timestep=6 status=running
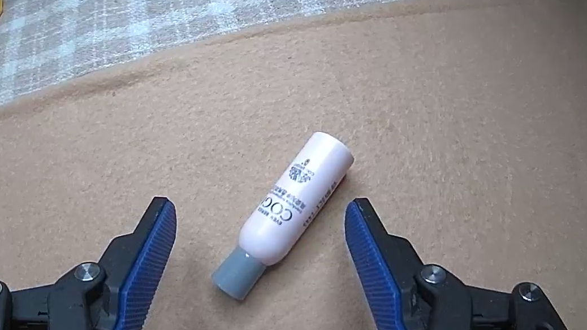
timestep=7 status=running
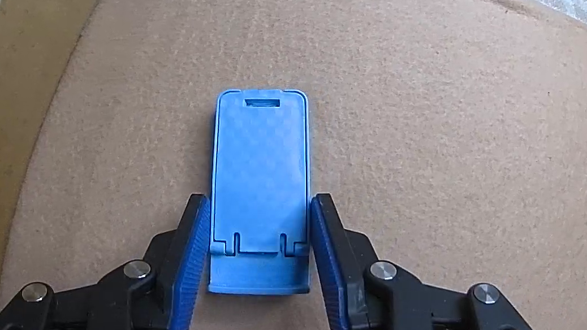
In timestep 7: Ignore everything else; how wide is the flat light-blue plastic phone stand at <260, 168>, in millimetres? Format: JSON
{"estimate_mm": 34}
